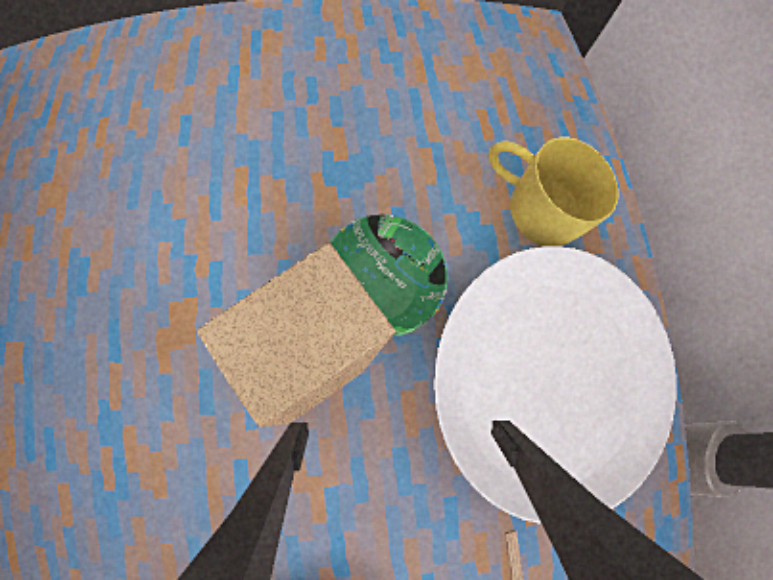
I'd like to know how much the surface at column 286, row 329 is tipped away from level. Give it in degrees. 0 degrees
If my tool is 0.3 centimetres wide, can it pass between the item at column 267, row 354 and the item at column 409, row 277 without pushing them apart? yes
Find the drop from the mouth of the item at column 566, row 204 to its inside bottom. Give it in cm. 7.1 centimetres
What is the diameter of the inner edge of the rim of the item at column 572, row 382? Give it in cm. 25.7 centimetres
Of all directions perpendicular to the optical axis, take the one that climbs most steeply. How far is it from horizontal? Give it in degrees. 17 degrees
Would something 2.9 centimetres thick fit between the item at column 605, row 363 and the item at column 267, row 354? yes
